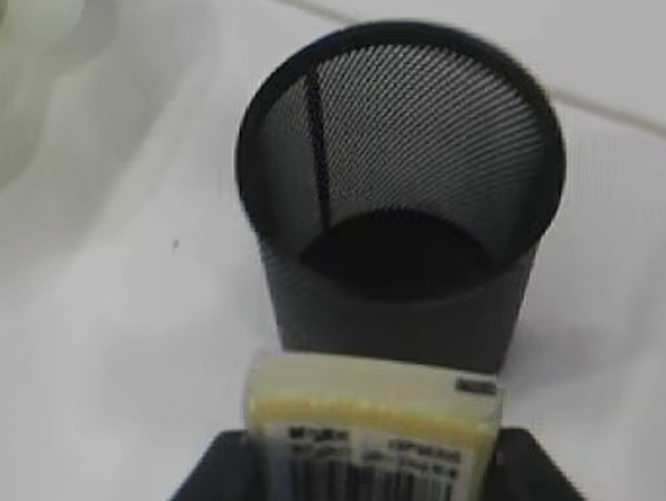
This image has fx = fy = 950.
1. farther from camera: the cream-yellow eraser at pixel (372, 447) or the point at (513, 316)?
the point at (513, 316)
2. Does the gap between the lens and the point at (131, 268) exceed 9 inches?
yes
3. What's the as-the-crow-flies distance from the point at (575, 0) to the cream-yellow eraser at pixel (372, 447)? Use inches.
12.6 inches
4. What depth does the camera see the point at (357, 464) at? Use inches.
4.5 inches
